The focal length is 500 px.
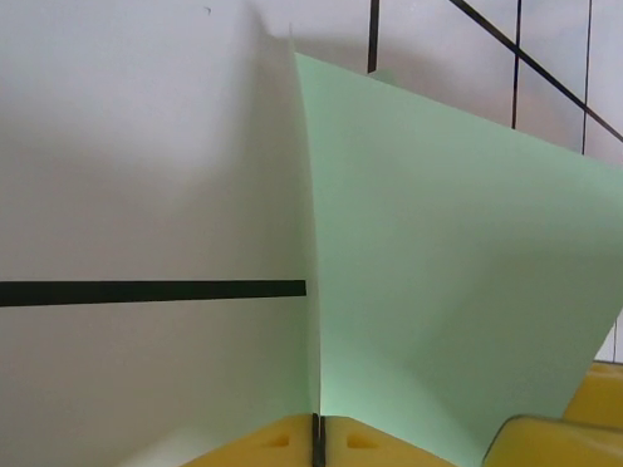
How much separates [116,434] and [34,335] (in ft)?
0.081

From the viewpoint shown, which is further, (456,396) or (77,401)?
(456,396)

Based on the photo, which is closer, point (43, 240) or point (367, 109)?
point (43, 240)

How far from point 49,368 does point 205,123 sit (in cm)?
5.5

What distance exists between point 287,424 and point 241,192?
0.051 m

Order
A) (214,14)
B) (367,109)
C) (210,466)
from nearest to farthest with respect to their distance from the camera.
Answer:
(210,466), (214,14), (367,109)

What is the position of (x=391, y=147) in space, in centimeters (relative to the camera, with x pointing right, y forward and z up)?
(2.1, 13.4, 2.3)

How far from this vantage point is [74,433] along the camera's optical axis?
8.5 centimetres

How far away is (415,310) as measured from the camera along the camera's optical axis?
0.435 ft

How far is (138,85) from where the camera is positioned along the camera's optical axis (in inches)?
3.67

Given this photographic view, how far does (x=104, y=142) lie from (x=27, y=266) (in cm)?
2.5

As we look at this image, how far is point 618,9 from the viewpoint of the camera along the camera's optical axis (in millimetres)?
334

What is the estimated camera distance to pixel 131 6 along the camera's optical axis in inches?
3.63

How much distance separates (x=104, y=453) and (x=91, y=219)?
0.043m

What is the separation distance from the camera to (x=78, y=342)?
85 millimetres

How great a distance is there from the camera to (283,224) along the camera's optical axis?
0.393 ft

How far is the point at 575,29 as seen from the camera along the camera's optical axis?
10.78 inches

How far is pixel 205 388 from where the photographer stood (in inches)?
4.09

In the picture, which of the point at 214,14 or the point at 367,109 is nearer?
the point at 214,14

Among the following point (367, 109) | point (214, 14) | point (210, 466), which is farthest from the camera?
point (367, 109)

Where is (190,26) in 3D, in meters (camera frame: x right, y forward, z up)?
(-0.024, 0.101, 0.041)

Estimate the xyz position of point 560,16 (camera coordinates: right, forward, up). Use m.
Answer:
(0.126, 0.255, 0.110)

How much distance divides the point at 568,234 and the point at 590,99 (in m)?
0.196
